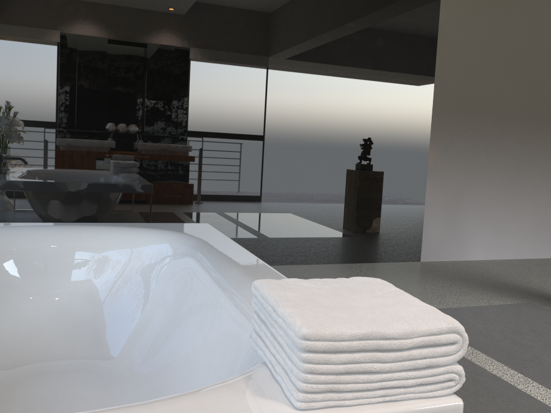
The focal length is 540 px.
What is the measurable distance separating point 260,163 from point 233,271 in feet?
7.62

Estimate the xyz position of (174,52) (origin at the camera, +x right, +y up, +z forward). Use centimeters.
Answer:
(-69, 106, 369)

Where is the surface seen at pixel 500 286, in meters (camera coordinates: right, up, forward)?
(1.60, -0.57, 3.82)

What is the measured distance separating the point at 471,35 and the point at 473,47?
0.33 feet

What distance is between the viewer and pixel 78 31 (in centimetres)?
348

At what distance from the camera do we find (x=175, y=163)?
379 centimetres

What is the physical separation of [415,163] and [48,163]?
9.12 feet

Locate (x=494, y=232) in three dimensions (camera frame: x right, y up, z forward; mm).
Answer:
(1963, -237, 4800)

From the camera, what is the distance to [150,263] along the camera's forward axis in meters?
2.33

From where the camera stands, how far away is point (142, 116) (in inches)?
145

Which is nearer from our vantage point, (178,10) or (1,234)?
(1,234)

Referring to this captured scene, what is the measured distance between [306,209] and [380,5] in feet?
5.59

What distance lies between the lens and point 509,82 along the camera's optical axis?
15.3ft

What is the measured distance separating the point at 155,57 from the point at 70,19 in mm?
569

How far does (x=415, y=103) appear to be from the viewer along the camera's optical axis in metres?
4.37

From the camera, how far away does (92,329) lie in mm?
2248

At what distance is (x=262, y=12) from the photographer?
3861 mm

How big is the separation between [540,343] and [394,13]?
272cm

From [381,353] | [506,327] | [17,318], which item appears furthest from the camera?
[506,327]

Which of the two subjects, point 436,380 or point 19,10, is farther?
point 19,10

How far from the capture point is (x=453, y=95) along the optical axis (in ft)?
14.7

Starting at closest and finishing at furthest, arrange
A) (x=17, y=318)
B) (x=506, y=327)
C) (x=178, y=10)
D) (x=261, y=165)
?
(x=17, y=318) < (x=506, y=327) < (x=178, y=10) < (x=261, y=165)

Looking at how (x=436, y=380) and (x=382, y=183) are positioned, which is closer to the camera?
(x=436, y=380)
